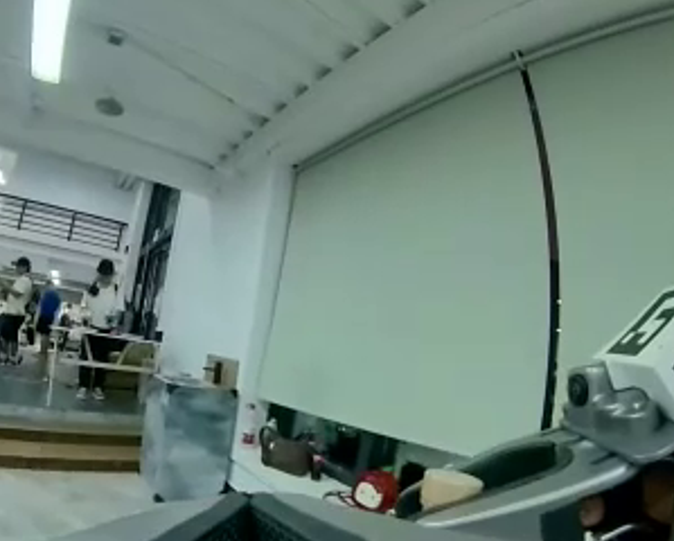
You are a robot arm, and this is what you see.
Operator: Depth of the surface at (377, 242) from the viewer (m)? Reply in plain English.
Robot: Seen from the camera, the surface at (377, 242) lies at a depth of 1.94m.
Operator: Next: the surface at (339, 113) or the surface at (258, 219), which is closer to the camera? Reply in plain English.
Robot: Between the surface at (339, 113) and the surface at (258, 219), the one more in the foreground is the surface at (339, 113).
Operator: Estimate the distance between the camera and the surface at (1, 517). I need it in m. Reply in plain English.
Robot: The camera depth at the surface at (1, 517) is 0.84m.
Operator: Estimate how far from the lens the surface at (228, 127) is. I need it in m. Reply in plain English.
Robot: The camera is separated from the surface at (228, 127) by 2.67m.
